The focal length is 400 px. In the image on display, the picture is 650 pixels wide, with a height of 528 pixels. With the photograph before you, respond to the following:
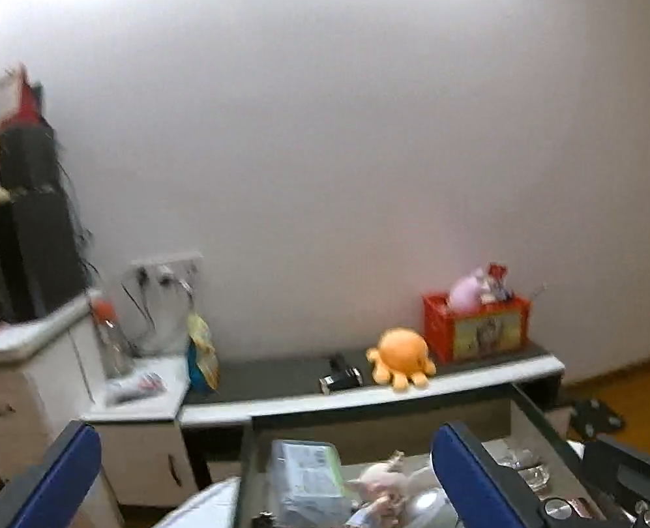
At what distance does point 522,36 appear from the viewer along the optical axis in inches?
48.86

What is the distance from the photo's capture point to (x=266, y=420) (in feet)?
1.182

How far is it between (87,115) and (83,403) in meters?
0.945

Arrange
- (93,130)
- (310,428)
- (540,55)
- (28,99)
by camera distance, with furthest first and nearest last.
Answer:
(540,55), (93,130), (28,99), (310,428)

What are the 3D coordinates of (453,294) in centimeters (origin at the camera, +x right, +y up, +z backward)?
(41.4, -9.1, -124.1)

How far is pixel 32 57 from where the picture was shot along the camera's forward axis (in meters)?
1.045

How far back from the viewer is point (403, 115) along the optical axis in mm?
1249

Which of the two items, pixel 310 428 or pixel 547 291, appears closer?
pixel 310 428

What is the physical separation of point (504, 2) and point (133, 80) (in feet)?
4.590

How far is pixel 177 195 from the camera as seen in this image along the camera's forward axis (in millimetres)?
1210

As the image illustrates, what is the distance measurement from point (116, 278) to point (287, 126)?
2.486 feet

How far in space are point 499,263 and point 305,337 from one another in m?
0.756

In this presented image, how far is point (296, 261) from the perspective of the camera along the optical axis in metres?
1.291

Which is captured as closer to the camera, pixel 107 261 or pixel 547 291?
pixel 107 261

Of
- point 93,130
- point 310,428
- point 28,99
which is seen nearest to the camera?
point 310,428

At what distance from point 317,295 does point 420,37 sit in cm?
97.2

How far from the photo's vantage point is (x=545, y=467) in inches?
11.39

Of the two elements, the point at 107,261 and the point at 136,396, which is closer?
the point at 136,396

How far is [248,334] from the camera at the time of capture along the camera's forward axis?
131.5 centimetres

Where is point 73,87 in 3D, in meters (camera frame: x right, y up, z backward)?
(-0.832, 0.648, -1.094)

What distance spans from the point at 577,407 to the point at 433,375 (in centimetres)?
88.3

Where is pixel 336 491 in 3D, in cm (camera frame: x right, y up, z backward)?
(1.4, -17.6, -27.8)

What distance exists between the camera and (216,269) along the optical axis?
4.154 feet
